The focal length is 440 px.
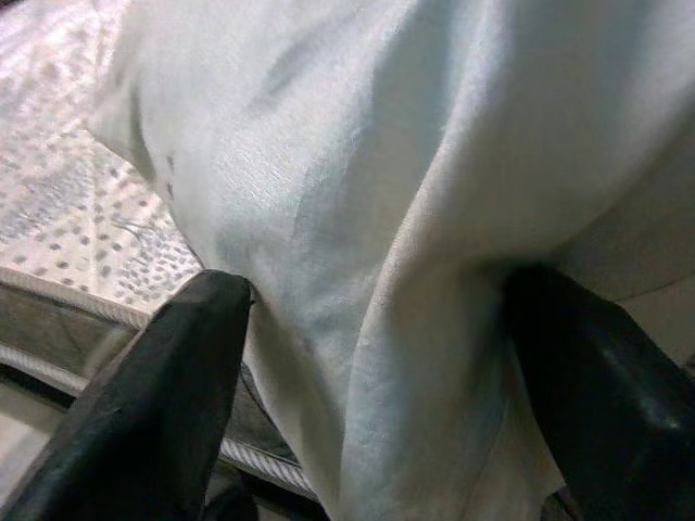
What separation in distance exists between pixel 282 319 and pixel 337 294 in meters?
0.017

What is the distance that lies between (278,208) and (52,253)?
300mm

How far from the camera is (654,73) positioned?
0.066 meters

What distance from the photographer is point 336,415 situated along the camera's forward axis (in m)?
0.088

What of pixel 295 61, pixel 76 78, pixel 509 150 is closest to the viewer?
pixel 509 150

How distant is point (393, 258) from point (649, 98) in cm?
4.5

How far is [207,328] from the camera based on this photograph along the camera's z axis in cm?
7.2

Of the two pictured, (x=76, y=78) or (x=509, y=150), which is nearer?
(x=509, y=150)

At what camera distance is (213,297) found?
79 millimetres

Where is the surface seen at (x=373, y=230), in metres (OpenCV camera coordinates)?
(0.004, -0.004, 0.075)

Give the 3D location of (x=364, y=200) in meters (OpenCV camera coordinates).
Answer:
(0.003, -0.009, 0.074)

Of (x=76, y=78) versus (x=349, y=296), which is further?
(x=76, y=78)

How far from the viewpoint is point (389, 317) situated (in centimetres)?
7.2

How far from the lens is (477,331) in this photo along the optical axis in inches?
3.45

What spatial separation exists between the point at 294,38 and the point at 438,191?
5.2cm

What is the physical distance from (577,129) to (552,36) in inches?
0.58

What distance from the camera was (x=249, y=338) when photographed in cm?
11.0

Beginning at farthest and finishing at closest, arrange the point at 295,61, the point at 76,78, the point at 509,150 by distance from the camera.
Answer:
the point at 76,78, the point at 295,61, the point at 509,150

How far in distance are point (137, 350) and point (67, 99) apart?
1.770 feet

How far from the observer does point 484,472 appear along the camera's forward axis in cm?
9.2

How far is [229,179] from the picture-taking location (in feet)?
0.314

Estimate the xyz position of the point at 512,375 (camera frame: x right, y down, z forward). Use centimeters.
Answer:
(3.5, 2.6, 9.6)

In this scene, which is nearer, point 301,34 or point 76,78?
point 301,34
